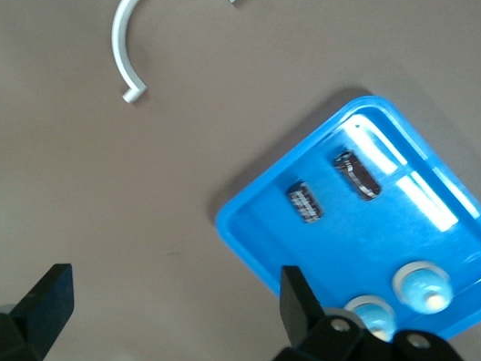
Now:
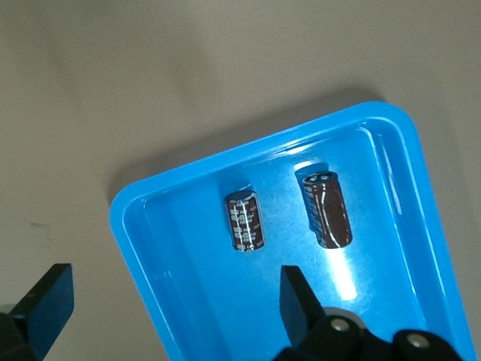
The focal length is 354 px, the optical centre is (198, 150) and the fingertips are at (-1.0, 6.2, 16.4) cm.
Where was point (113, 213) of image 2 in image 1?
[219, 229]
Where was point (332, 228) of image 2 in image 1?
[364, 186]
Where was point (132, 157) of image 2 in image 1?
[216, 188]
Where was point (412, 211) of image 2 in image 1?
[415, 160]
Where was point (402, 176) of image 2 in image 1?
[398, 139]
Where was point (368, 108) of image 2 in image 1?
[357, 101]
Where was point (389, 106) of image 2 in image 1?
[369, 98]
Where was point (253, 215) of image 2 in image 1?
[309, 197]
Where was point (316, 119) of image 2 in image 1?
[328, 120]
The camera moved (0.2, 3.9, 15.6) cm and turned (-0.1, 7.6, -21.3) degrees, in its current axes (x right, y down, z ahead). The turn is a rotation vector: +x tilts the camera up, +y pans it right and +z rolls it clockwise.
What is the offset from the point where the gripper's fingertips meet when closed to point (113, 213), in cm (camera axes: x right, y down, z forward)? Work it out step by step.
In image 1: (219, 229)
Lens distortion: small
Without the rotation = (219, 229) rotated by (0.1, -7.6, 21.3) degrees = (143, 222)
Parallax in x = 143 − 113 = 30 px
Pixels from centre = 143 − 198 = -55 px
Depth = (focal length × move right − pixels from centre × move ahead) ÷ parallax = (354 × 0.2 − (-55) × 15.6) ÷ 30 = (70.8 − (-858)) ÷ 30 = 928.8 ÷ 30 = 31.0 cm
Right of the camera = (x − centre x) × depth ÷ focal length = (113 − 198) × 31.0 ÷ 354 = -7.4 cm
Down from the camera = (y − centre y) × depth ÷ focal length = (213 − 150) × 31.0 ÷ 354 = 5.5 cm
From the fingertips = (right, down, depth) − fingertips = (-7.4, 5.5, 31.0) − (-1.0, 6.2, 16.4) = (-6.4, -0.7, 14.6) cm
Between the fingers? no
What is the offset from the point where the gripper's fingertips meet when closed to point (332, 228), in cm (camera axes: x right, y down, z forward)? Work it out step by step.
In image 1: (364, 186)
Lens distortion: small
Without the rotation = (364, 186) rotated by (0.1, -7.6, 21.3) degrees = (288, 230)
Parallax in x = 288 − 332 = -44 px
Pixels from centre = 288 − 198 = 90 px
Depth = (focal length × move right − pixels from centre × move ahead) ÷ parallax = (354 × 0.2 − 90 × 15.6) ÷ (-44) = (70.8 − 1404) ÷ (-44) = -1333.2 ÷ (-44) = 30.3 cm
Right of the camera = (x − centre x) × depth ÷ focal length = (332 − 198) × 30.3 ÷ 354 = 11.5 cm
Down from the camera = (y − centre y) × depth ÷ focal length = (228 − 150) × 30.3 ÷ 354 = 6.7 cm
From the fingertips = (right, down, depth) − fingertips = (11.5, 6.7, 30.3) − (-1.0, 6.2, 16.4) = (12.5, 0.5, 13.9) cm
Between the fingers? no
